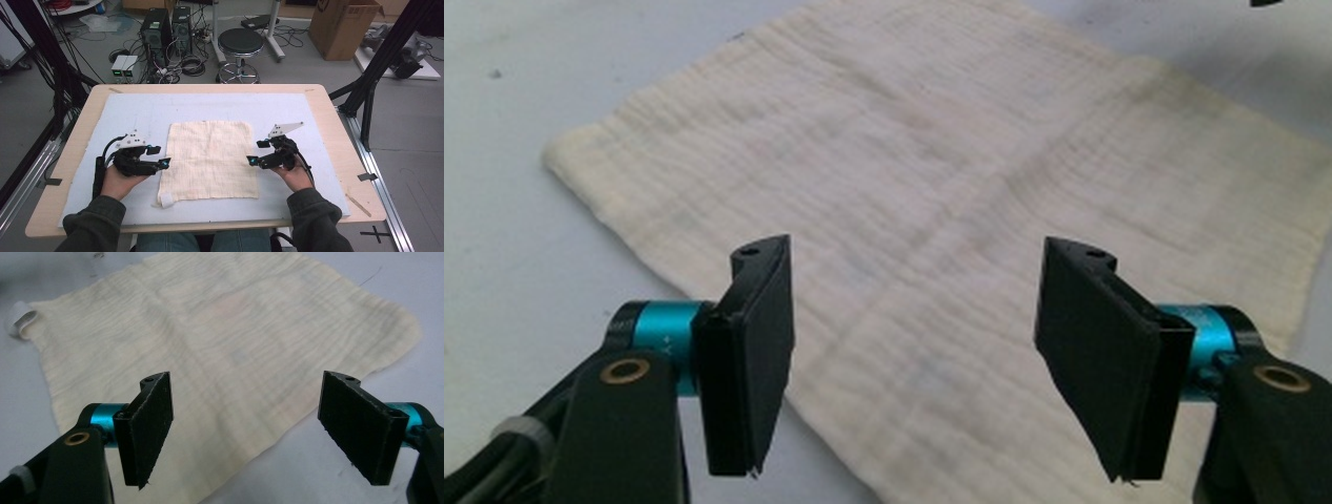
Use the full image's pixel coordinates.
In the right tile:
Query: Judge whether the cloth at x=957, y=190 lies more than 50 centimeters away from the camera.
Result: no
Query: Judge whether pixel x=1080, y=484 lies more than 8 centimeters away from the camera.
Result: yes
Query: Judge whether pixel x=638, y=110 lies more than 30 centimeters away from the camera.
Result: no
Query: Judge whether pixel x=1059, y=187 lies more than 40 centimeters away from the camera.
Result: no
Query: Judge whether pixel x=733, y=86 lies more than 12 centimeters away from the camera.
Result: yes
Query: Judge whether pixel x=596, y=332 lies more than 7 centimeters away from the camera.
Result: yes
